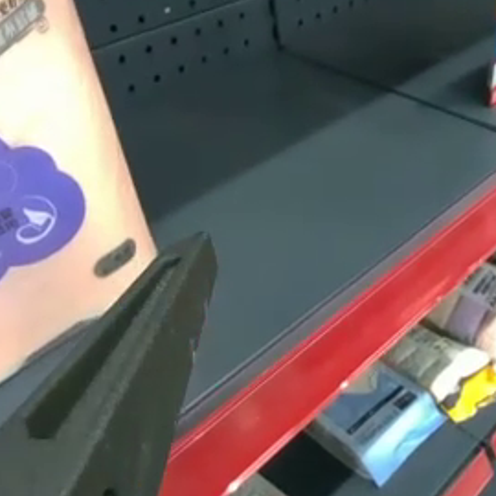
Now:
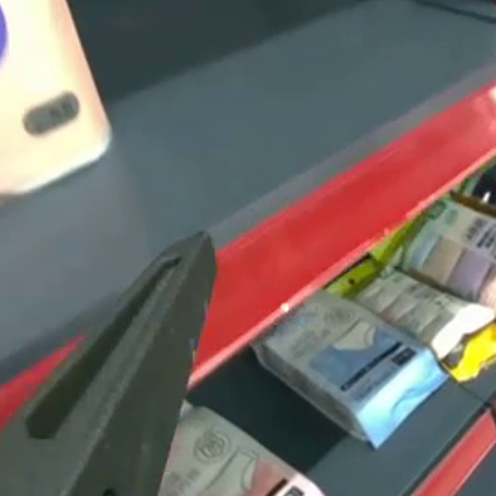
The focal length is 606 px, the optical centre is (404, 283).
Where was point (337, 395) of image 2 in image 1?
[343, 439]
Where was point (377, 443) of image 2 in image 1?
[380, 482]
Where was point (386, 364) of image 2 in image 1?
[389, 408]
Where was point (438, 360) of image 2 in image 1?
[436, 403]
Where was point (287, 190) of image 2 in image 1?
[310, 320]
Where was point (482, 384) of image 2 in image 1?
[477, 424]
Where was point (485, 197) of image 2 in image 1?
hidden
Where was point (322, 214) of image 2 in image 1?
[338, 336]
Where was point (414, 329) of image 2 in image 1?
[414, 373]
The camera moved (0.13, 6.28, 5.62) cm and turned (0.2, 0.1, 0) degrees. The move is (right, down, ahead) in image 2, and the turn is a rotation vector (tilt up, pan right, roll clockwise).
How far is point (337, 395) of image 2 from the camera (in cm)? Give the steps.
Same point in image 1: (343, 439)
Lens distortion: small
Without the rotation = (343, 439) rotated by (-0.2, -0.1, 0) degrees = (342, 441)
Disparity in y = 441 - 395 = 46 px
Pixels from centre = 441 - 283 = 158 px
Depth = (focal length · move down - pixels from centre · move ahead) / disparity = (606 · 6.28 - 158 · 5.62) / 46 = (3805.68 - 887.96) / 46 = 2917.72 / 46 = 63.4 cm
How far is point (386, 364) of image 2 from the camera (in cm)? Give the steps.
Same point in image 1: (389, 408)
Lens distortion: small
Without the rotation = (389, 408) rotated by (-0.2, -0.1, 0) degrees = (388, 410)
Disparity in y = 410 - 364 = 46 px
Pixels from centre = 410 - 283 = 127 px
Depth = (focal length · move down - pixels from centre · move ahead) / disparity = (606 · 6.28 - 127 · 5.62) / 46 = (3805.68 - 713.74) / 46 = 3091.94 / 46 = 67.2 cm
